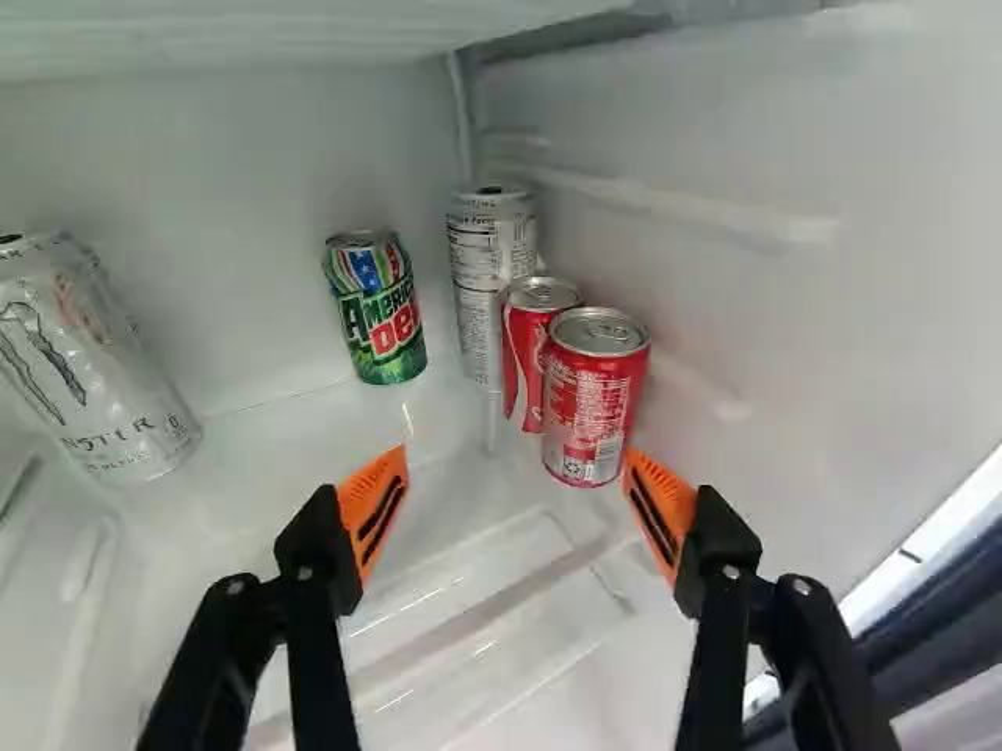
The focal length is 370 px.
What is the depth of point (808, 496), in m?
0.169
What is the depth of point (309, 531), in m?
0.112
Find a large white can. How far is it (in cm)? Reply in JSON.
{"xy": [99, 368], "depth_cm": 20.3}
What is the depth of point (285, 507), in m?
0.365
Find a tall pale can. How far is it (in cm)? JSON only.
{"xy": [481, 260], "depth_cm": 25.4}
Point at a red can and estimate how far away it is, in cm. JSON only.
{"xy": [594, 401], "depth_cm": 19.8}
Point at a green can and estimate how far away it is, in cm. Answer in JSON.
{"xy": [378, 312], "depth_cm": 28.7}
